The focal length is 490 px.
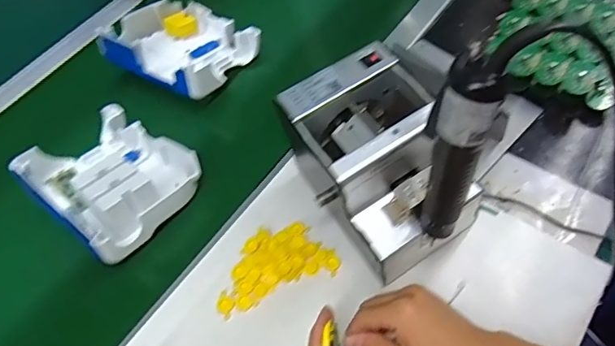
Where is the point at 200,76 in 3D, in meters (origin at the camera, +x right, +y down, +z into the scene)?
(-0.136, -0.125, 0.655)

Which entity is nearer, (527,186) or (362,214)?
(362,214)

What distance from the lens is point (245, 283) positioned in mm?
542

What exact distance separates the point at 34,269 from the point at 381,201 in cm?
56.8

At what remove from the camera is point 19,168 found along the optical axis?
2.027 feet

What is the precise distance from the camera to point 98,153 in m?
0.67

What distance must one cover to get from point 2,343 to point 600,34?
2.895ft

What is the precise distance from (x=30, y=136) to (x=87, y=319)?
0.29 metres

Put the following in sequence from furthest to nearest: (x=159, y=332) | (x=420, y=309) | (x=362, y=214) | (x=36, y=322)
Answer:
(x=36, y=322) → (x=159, y=332) → (x=362, y=214) → (x=420, y=309)

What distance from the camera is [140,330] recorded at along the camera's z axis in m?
0.54

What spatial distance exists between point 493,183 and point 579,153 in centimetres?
11.8

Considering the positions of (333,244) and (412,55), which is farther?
(412,55)

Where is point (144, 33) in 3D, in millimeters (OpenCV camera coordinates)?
(-237, -207, 757)

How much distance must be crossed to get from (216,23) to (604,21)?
21.24 inches

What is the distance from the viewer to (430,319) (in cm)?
41.1

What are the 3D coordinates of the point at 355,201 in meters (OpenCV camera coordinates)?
(0.048, 0.028, 0.471)

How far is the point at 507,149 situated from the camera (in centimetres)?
56.4

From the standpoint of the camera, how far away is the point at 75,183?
585 mm

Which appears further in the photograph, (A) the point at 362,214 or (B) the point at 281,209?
(B) the point at 281,209

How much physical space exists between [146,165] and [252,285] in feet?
0.74

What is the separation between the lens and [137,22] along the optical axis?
0.75 metres

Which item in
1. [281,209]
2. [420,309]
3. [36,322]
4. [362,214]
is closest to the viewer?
[420,309]

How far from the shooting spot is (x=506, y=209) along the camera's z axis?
1.731 feet
